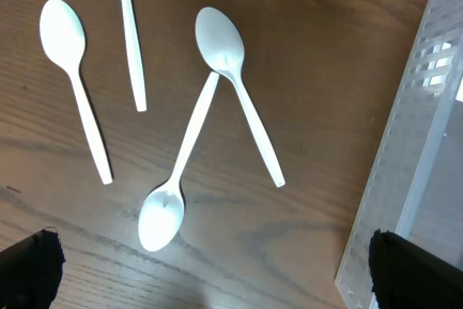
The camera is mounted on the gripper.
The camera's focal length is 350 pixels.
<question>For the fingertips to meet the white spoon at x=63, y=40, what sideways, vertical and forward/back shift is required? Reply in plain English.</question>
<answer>Measured from the fingertips in the gripper frame, the white spoon at x=63, y=40 lies 12.8 cm to the left, 0.9 cm up and 23.0 cm forward.</answer>
